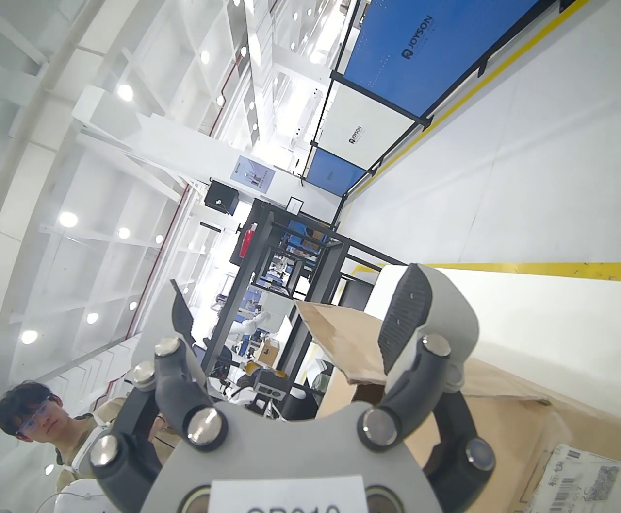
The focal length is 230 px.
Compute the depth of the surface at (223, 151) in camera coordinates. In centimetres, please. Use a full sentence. The camera sees the surface at (223, 151) at a depth of 308 cm.
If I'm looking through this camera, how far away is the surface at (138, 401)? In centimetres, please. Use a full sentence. The surface at (138, 401) has a depth from the camera of 7 cm.
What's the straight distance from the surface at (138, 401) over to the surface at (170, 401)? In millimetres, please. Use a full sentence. Taking depth into account, the surface at (138, 401) and the surface at (170, 401) are 19 mm apart.
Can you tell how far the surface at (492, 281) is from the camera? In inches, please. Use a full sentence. Seen from the camera, the surface at (492, 281) lies at a depth of 14 in.
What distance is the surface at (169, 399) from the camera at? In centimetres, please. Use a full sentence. The distance from the camera to the surface at (169, 399) is 6 cm.
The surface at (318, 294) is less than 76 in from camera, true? Yep.
